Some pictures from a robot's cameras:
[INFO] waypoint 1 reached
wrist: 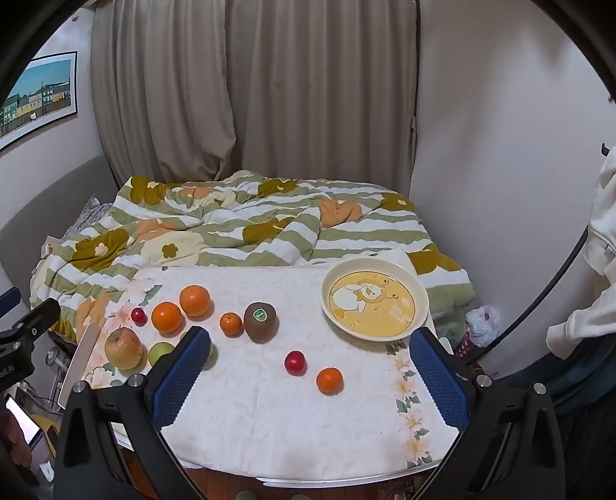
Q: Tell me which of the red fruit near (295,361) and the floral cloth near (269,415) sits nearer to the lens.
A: The floral cloth
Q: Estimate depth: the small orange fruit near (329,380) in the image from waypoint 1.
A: 0.284 metres
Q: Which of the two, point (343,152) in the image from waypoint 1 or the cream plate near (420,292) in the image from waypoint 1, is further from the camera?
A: Point (343,152) in the image from waypoint 1
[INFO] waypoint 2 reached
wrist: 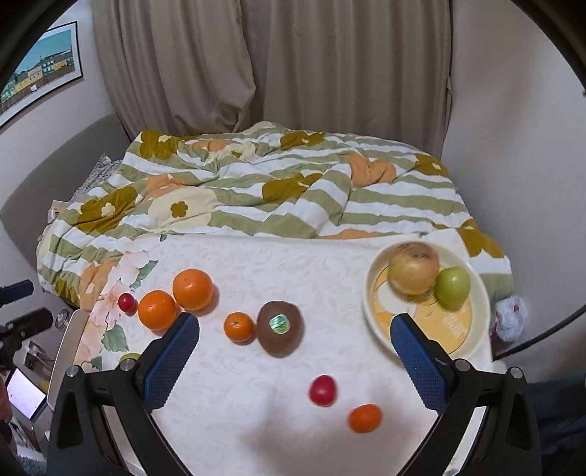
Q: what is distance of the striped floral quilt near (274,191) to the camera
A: 0.746 metres
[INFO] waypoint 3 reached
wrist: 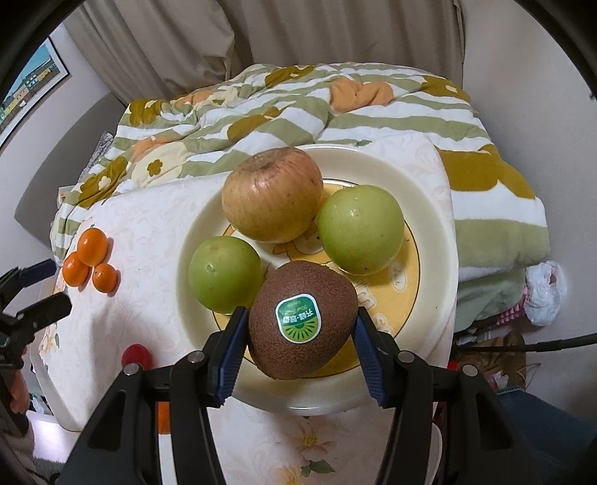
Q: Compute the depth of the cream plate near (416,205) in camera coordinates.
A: 0.146 metres
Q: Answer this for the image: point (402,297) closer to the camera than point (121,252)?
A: Yes
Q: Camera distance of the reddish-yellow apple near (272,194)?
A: 0.128 metres
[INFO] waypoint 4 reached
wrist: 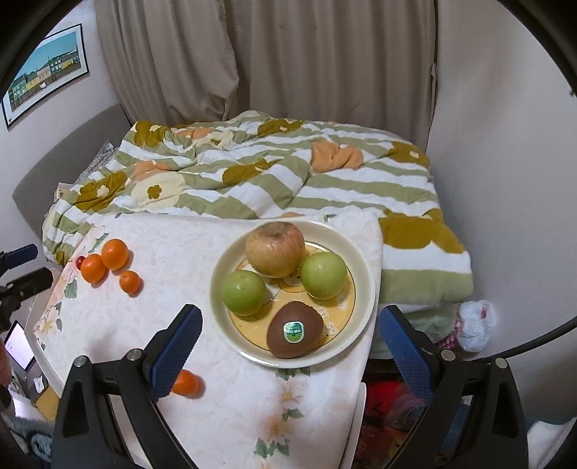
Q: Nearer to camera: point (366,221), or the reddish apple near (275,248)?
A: The reddish apple near (275,248)
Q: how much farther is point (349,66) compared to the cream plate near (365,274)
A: 0.630 metres
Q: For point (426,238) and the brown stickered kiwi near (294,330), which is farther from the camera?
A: Point (426,238)
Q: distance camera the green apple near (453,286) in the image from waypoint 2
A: 0.239 metres
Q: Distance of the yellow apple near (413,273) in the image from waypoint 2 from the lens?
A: 0.245 metres
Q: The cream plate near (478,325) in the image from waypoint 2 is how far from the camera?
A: 0.217 metres
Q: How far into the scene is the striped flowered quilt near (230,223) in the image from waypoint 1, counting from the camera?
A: 0.945 metres
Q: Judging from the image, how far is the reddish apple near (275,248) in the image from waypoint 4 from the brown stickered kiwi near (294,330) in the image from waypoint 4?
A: 0.090 metres
